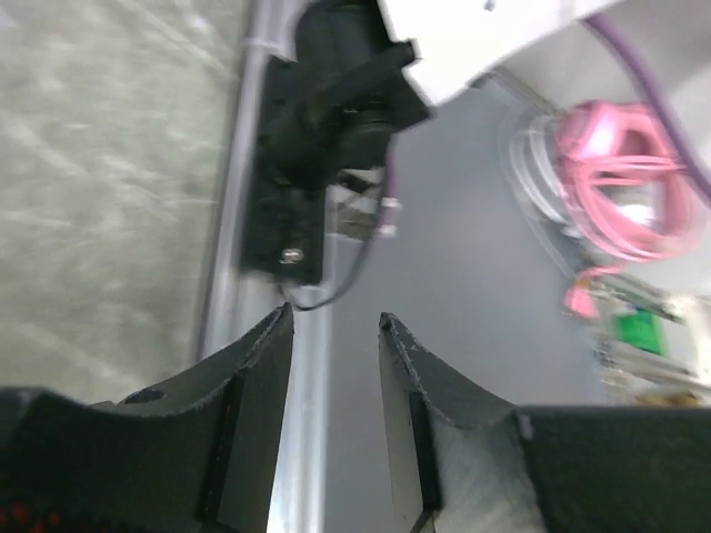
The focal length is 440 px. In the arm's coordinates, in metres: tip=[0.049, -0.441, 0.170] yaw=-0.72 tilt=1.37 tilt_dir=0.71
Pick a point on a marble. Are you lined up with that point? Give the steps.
Marble: at (117, 88)
Where the gripper would land if lowered straight down: (197, 386)
Error right in the image ≈ -0.090 m
Error up in the image ≈ 0.186 m
Image right, in the arm's axes = (cos(yaw), sin(yaw)) = (cos(-0.72), sin(-0.72)) = (0.752, -0.659)
Image up, in the arm's axes = (-sin(yaw), cos(yaw)) = (0.659, 0.752)
Move = error right · image right + error up · image up = -0.090 · (0.752, -0.659) + 0.186 · (0.659, 0.752) = (0.055, 0.199) m
Goal = tip + move = (0.049, -0.441) + (0.055, 0.199) = (0.104, -0.242) m
Length of the move = √(0.055² + 0.199²) = 0.206 m
Lined up (within 0.02 m)? 0.206 ≥ 0.02, so no
